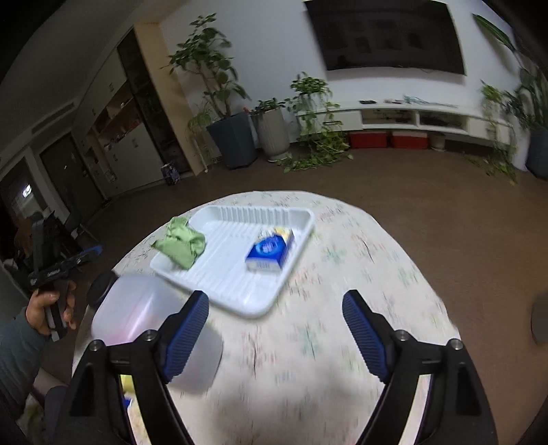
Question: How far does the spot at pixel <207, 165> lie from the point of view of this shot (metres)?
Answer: 2.42

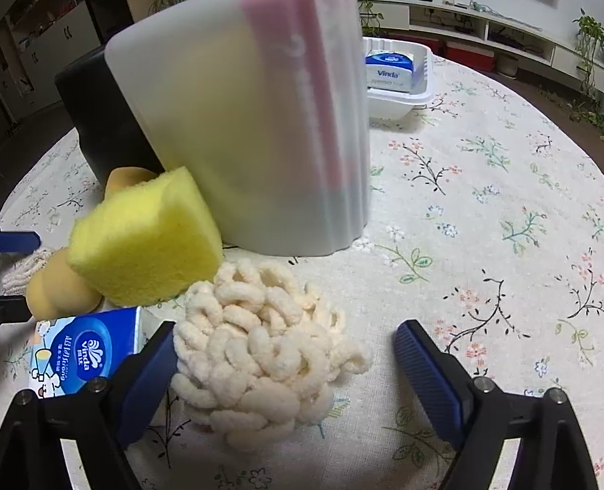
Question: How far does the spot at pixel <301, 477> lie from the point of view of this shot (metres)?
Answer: 0.09

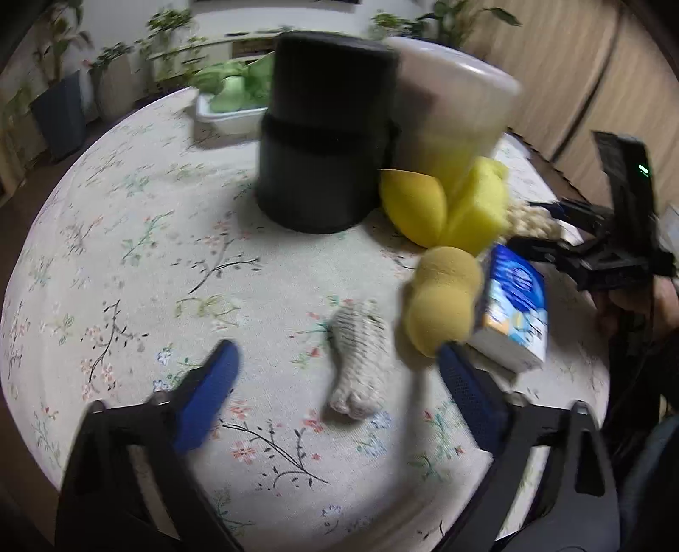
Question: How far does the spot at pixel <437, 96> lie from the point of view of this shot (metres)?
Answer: 0.13

